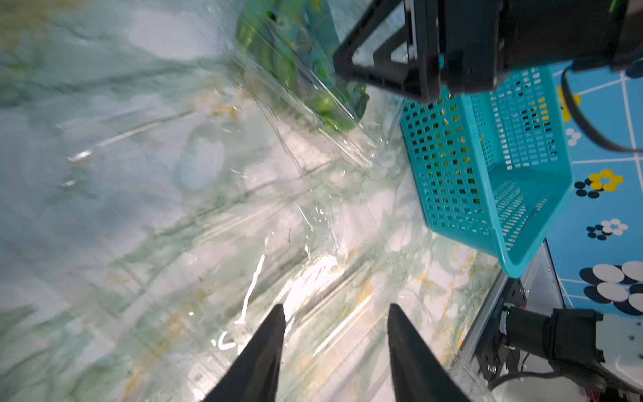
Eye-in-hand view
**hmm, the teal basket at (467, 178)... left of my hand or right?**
right

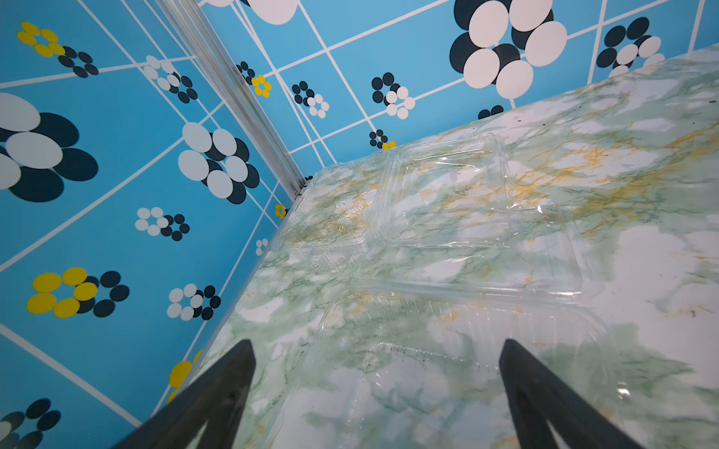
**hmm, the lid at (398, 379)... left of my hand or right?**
right

